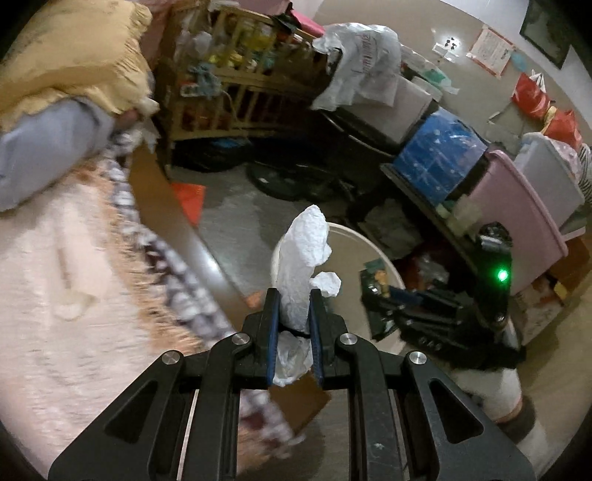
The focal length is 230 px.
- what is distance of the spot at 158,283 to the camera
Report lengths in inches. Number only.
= 8
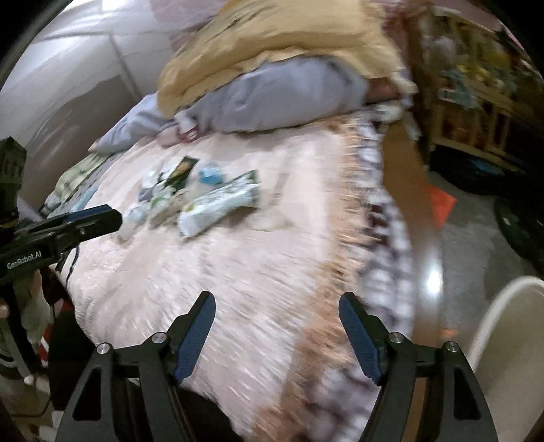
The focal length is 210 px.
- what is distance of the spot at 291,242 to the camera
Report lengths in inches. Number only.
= 8
